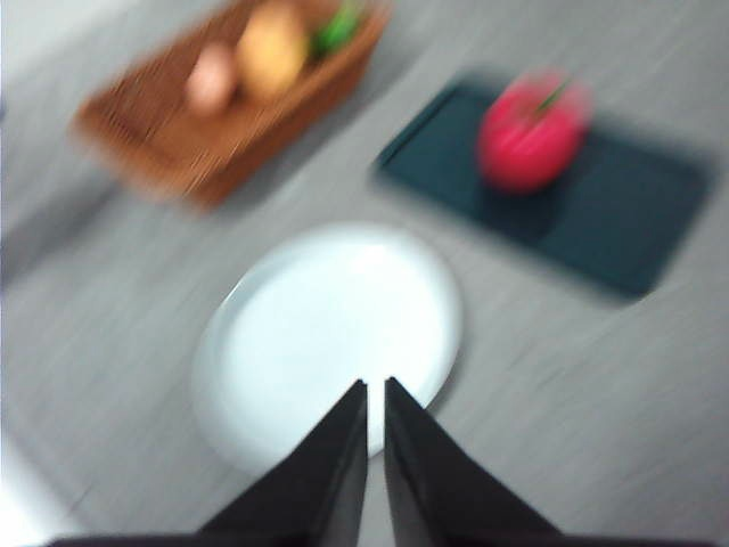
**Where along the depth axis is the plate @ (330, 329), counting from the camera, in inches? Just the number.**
15.7

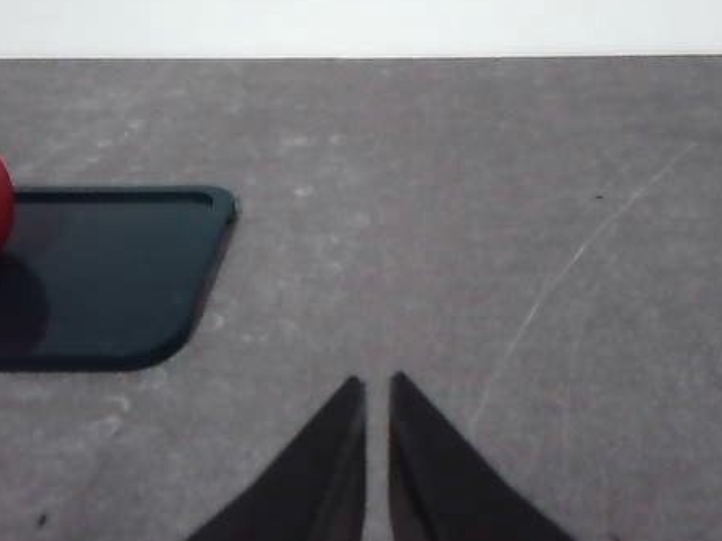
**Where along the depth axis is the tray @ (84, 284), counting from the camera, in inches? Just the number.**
15.0

